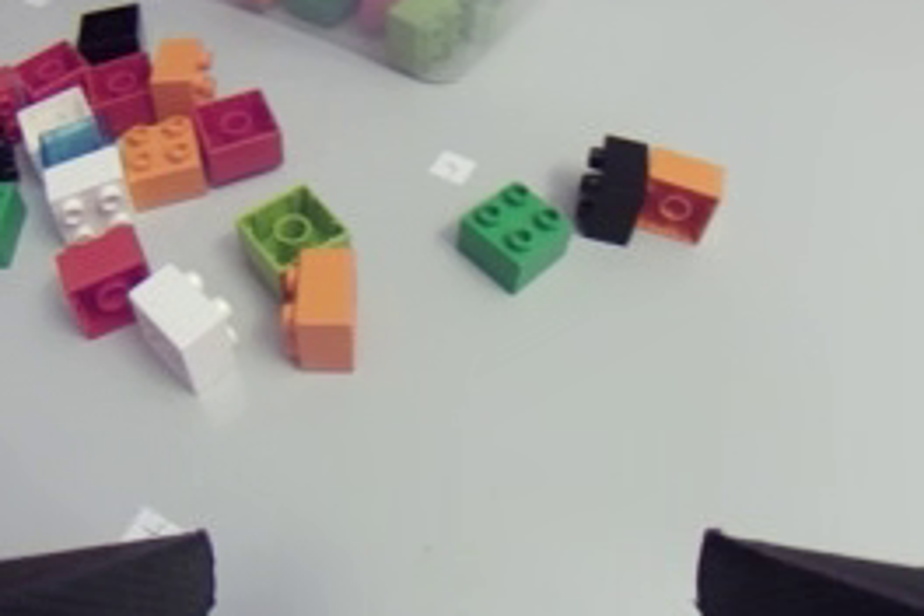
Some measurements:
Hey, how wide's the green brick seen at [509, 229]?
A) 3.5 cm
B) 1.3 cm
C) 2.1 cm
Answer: A
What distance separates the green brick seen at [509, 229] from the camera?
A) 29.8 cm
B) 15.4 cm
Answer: A
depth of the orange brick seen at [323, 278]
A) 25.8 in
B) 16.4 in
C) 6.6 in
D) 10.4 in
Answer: D
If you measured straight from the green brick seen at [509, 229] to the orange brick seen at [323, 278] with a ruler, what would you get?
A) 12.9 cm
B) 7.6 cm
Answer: B
